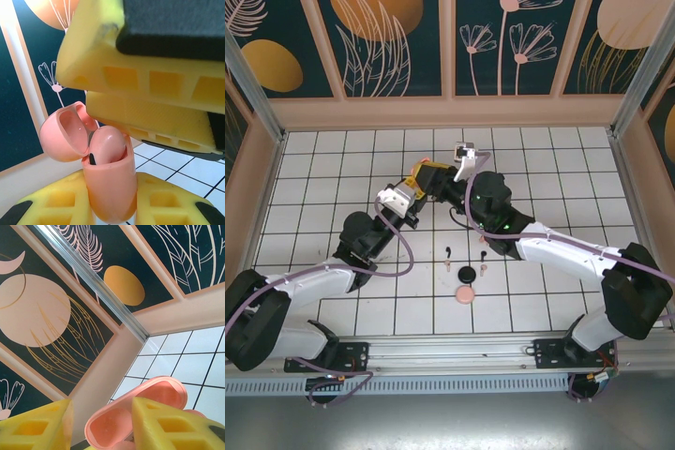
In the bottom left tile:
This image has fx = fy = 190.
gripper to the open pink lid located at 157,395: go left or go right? right
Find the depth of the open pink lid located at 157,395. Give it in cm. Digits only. 10.2
